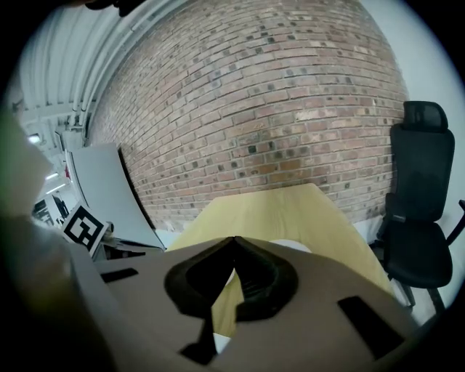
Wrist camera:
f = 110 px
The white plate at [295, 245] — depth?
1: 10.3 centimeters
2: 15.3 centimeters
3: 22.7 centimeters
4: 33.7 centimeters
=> 3
